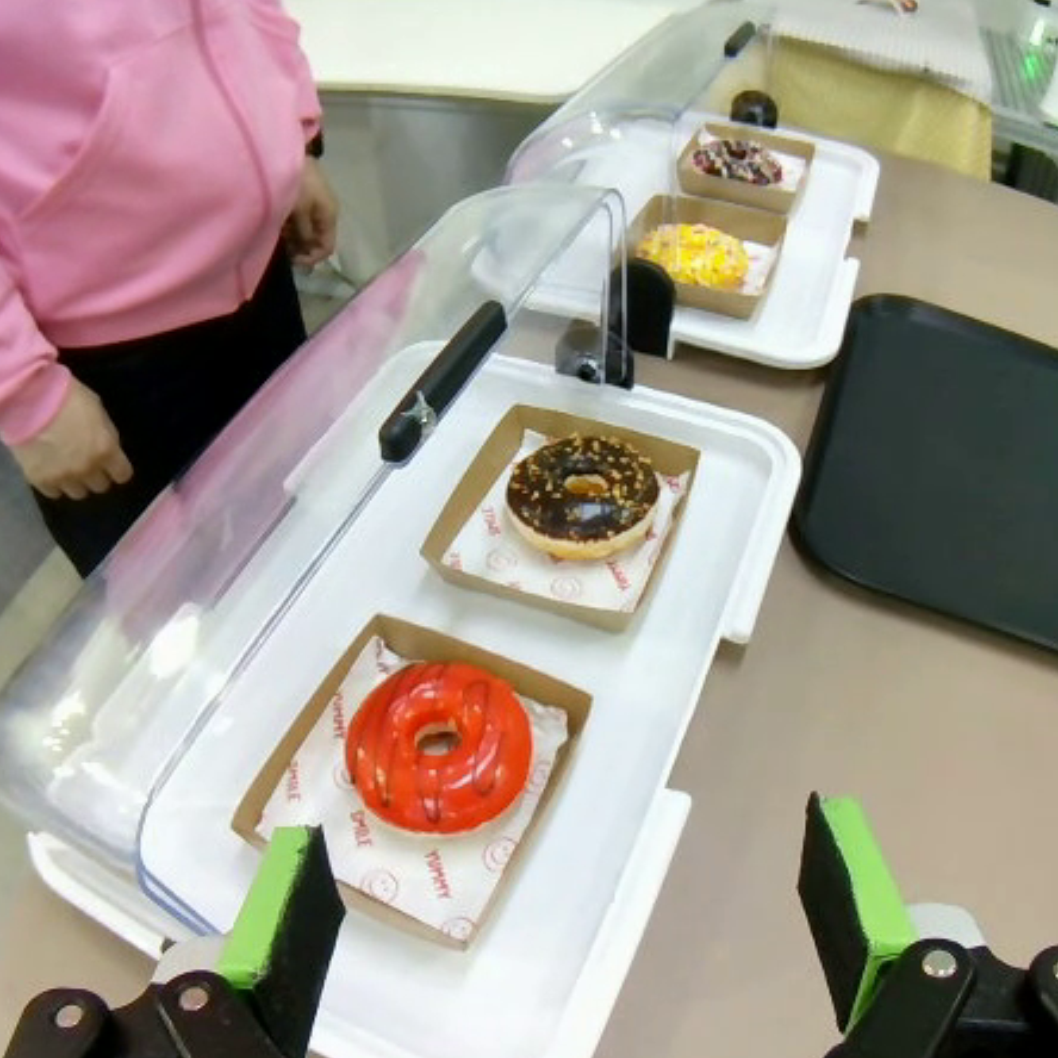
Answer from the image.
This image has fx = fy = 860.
Is the donut seen at 418,785 small enough across to fit between gripper fingers set to 2 inches? nope
Which way across the photo must the black tray seen at 968,477 be dragged so that it reaches the donut seen at 418,785? Answer right or left. left
As the image shows it, is the white paper liner seen at 439,880 left or right of the black tray seen at 968,477? left
